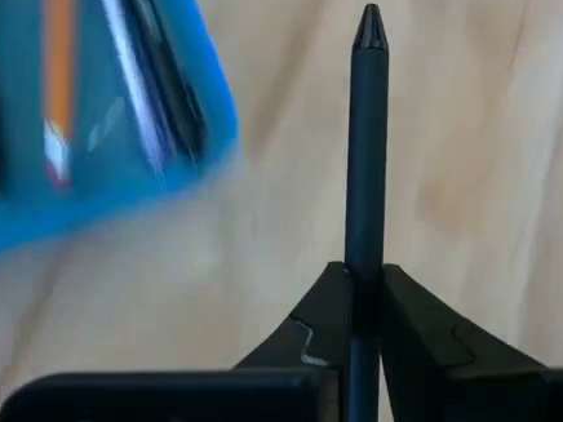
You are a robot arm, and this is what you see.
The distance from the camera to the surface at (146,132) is 7.6 in.
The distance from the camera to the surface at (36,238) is 6.9 in.
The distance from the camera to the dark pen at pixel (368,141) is 3.7 in.
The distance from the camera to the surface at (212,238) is 7.7 in.
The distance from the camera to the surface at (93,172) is 7.3 in.
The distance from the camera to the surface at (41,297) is 6.8 in.
